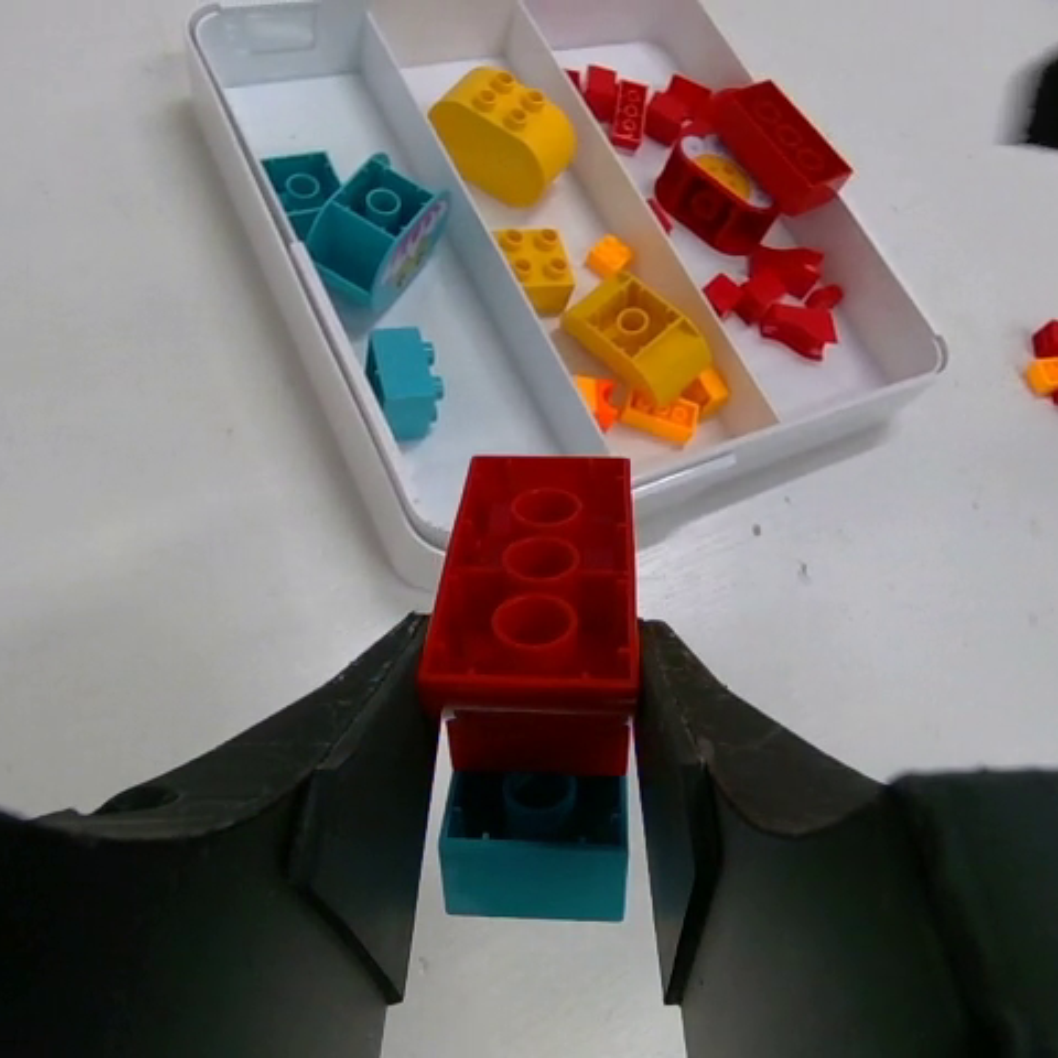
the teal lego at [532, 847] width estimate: 2.8 cm
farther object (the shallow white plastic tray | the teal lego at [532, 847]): the shallow white plastic tray
